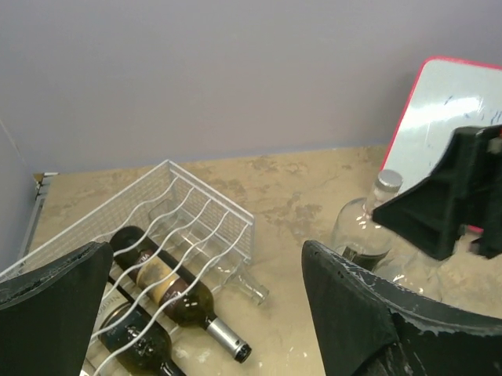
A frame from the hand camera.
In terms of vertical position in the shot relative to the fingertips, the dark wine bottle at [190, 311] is further down.
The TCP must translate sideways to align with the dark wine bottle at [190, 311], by 3.9 cm to the left.
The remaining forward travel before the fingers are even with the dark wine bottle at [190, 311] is 12.5 cm.
